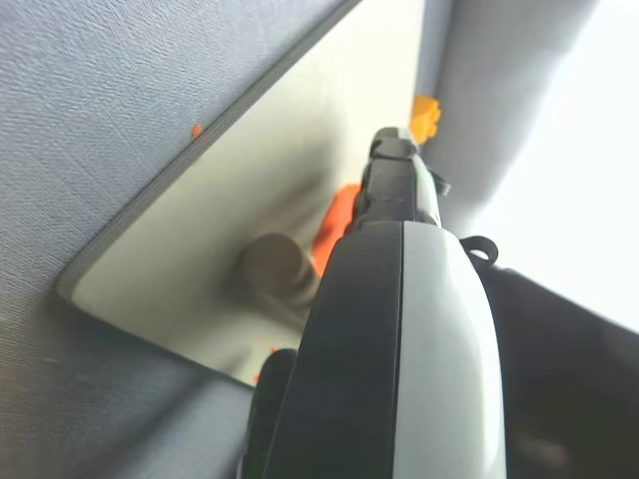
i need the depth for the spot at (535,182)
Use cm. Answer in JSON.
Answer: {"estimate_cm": 36.7}
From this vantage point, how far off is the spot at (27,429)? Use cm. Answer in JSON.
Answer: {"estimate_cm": 8.8}
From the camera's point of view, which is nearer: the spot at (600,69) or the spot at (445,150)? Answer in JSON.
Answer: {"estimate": "spot at (600,69)"}
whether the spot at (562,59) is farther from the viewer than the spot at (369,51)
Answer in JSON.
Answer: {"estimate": true}
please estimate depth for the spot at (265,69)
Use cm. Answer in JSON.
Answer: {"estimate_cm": 11.1}
